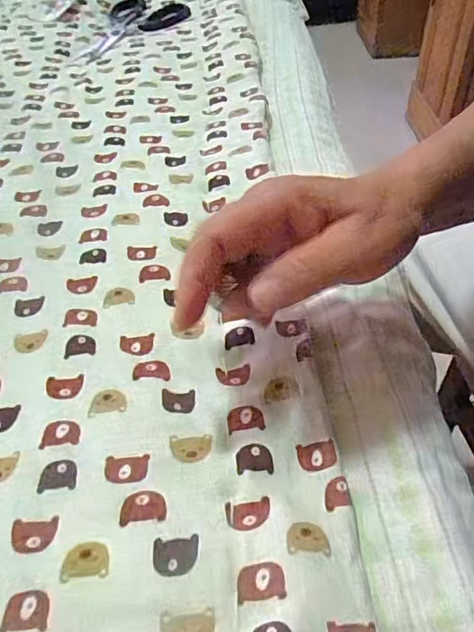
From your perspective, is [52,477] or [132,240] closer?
[52,477]

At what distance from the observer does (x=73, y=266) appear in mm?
324

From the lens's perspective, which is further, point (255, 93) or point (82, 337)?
point (255, 93)

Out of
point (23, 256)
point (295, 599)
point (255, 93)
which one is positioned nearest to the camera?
point (295, 599)

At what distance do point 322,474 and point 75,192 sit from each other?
0.27 metres

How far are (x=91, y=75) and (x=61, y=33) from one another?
132mm

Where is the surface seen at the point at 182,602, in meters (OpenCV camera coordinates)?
(-0.020, 0.104, 0.199)

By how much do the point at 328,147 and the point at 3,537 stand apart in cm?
36.5

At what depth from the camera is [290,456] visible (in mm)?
243

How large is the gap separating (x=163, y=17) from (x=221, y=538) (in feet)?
2.04

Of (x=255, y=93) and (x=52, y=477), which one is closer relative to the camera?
(x=52, y=477)

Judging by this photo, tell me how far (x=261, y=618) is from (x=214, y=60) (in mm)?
498

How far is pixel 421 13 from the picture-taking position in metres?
1.62

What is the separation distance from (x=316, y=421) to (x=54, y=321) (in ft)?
0.51

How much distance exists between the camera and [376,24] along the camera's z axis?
1624 mm

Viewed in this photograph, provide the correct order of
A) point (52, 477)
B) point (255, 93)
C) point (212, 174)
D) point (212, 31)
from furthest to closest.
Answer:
point (212, 31), point (255, 93), point (212, 174), point (52, 477)

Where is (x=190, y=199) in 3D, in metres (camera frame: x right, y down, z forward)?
(-0.034, -0.086, 0.367)

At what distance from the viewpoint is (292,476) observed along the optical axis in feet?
0.78

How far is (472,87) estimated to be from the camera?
1105 millimetres

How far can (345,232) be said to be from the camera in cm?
21.3

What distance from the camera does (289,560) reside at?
207 millimetres

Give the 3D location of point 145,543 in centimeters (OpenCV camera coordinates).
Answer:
(-3.6, 8.9, 21.3)

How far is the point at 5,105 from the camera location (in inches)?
18.47
